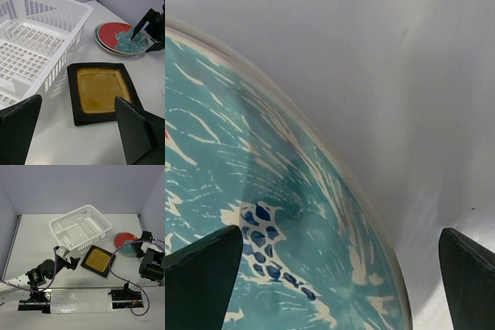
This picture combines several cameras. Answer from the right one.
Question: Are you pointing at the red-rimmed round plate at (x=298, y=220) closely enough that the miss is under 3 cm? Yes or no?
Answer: yes

